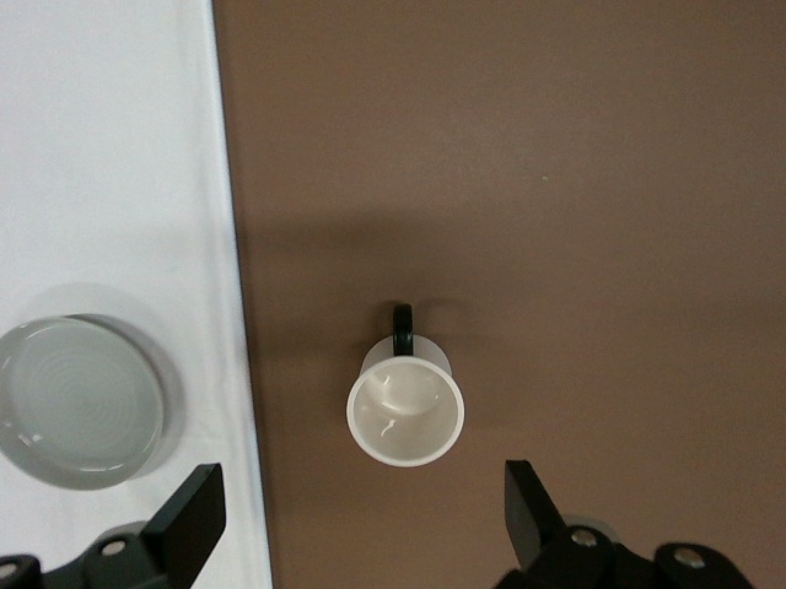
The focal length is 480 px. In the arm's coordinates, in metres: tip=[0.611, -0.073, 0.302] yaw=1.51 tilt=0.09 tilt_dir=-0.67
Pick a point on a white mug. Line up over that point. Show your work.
White mug: pixel (405, 411)
Spot straight below the gripper: (396, 303)
Gap right in the picture ≈ 0.008 m
Gap up in the picture ≈ -0.112 m
Picture right, in the arm's axes = (cos(yaw), sin(yaw)) = (cos(1.51), sin(1.51)) = (0.061, 0.998)
Picture up, in the arm's axes = (-sin(yaw), cos(yaw)) = (-0.998, 0.061)
Move = gap right * picture right + gap up * picture up = 0.008 * (0.061, 0.998) + (-0.112) * (-0.998, 0.061) = (0.112, 0.001) m
Target = tip + move = (0.611, -0.073) + (0.112, 0.001) = (0.723, -0.072) m
Length of the move = sqrt(0.112^2 + 0.001^2) = 0.112 m
Lined up already (within 0.02 m)? 0.112 >= 0.02, so no
